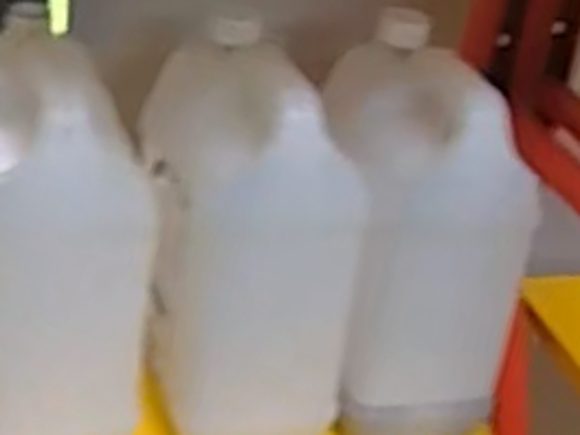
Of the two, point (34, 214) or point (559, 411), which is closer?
point (34, 214)

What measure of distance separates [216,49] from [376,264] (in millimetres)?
193

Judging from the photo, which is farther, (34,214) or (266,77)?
(266,77)

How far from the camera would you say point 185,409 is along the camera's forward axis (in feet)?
3.08

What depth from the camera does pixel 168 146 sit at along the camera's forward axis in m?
0.94

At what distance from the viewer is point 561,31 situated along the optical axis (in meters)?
1.09

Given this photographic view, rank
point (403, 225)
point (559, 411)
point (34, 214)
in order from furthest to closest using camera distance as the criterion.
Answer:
point (559, 411)
point (403, 225)
point (34, 214)

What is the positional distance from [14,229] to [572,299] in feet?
1.93

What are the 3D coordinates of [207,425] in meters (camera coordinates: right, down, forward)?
(-0.062, 0.155, 0.941)

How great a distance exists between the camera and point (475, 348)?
37.48 inches

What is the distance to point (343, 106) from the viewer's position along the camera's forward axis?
3.208 feet

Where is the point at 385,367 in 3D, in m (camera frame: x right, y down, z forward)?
(0.071, 0.113, 0.948)

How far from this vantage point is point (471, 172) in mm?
878

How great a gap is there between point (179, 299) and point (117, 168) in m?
0.15

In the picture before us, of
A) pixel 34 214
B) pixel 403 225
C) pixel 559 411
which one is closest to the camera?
pixel 34 214

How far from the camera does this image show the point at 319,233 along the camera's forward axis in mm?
887

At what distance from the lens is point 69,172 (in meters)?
0.80

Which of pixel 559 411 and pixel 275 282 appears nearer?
pixel 275 282

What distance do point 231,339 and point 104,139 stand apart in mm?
194

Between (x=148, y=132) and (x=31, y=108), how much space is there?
0.589ft

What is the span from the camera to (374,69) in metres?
0.97

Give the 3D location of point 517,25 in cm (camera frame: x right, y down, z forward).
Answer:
(18.8, -15.9, 105.5)

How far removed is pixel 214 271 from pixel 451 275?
6.76 inches
